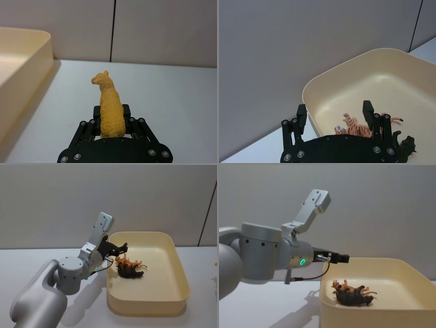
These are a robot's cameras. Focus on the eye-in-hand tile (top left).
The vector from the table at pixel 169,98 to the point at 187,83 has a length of 0.088m.
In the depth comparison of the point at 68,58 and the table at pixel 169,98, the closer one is the table at pixel 169,98.
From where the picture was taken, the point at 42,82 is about 0.296m away.
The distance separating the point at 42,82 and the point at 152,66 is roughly 0.301m.
